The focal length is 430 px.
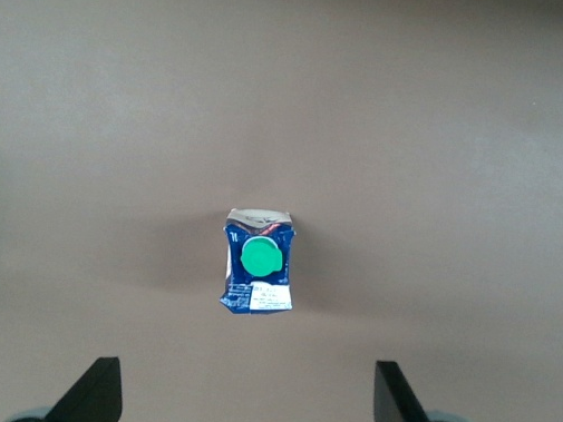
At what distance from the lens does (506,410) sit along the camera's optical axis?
58.1 cm

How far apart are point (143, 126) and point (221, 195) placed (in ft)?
0.434

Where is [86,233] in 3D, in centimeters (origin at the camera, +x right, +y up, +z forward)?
(-25.3, -2.9, 55.7)

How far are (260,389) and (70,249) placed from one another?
310mm

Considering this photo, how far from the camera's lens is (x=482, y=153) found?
55.8 centimetres

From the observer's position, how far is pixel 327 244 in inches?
22.15

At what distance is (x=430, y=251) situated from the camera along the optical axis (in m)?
0.565

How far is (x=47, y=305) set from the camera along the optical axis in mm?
562

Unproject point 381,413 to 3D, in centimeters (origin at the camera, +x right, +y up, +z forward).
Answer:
(3.2, -6.5, 13.7)

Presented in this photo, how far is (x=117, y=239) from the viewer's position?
55.8 cm

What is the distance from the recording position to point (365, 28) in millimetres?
545

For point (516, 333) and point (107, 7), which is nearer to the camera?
point (107, 7)

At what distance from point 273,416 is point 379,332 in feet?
0.600

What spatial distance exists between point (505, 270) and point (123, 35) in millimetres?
580

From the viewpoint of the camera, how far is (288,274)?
14.33 inches

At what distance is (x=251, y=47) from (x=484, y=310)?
1.506 ft

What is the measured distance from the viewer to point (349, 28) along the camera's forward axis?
545 millimetres

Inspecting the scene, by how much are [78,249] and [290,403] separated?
1.137ft

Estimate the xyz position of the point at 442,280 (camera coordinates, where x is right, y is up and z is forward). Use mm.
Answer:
(212, -91, 568)
